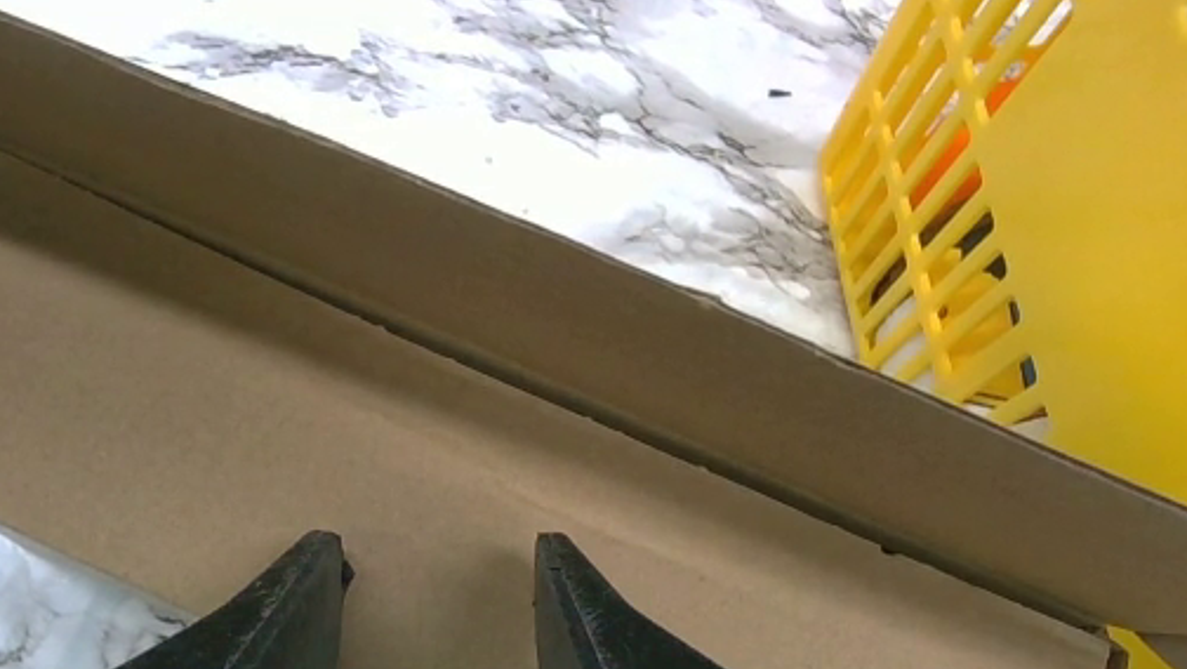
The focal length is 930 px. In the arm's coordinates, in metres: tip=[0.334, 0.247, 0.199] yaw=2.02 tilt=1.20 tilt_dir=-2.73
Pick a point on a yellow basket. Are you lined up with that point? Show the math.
Yellow basket: at (1016, 161)
Going straight down, the gripper lands at: (430, 566)
Offset right in the picture ~ 0.168 m
Offset up in the picture ~ 0.127 m
Picture right, in the arm's axes = (cos(yaw), sin(yaw)) = (cos(2.02), sin(2.02)) = (-0.434, 0.901)
Picture up, in the arm's axes = (-sin(yaw), cos(yaw)) = (-0.901, -0.434)
Move = offset right * picture right + offset up * picture up = 0.168 * (-0.434, 0.901) + 0.127 * (-0.901, -0.434) = (-0.187, 0.096) m
Goal = tip + move = (0.334, 0.247) + (-0.187, 0.096) = (0.147, 0.343) m
Length of the move = sqrt((-0.187)**2 + 0.096**2) = 0.210 m
Lined up (within 0.02 m)? 0.210 >= 0.02, so no
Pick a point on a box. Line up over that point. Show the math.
Box: at (121, 314)
Going straight down, the gripper lands at: (430, 566)
Offset right in the picture ~ -0.054 m
Offset up in the picture ~ 0.044 m
Picture right, in the arm's axes = (cos(yaw), sin(yaw)) = (cos(2.02), sin(2.02)) = (-0.434, 0.901)
Picture up, in the arm's axes = (-sin(yaw), cos(yaw)) = (-0.901, -0.434)
Move = offset right * picture right + offset up * picture up = -0.054 * (-0.434, 0.901) + 0.044 * (-0.901, -0.434) = (-0.016, -0.068) m
Goal = tip + move = (0.334, 0.247) + (-0.016, -0.068) = (0.318, 0.179) m
Length of the move = sqrt((-0.016)**2 + (-0.068)**2) = 0.070 m
Lined up before moving (within 0.02 m)? 0.070 >= 0.02, so no
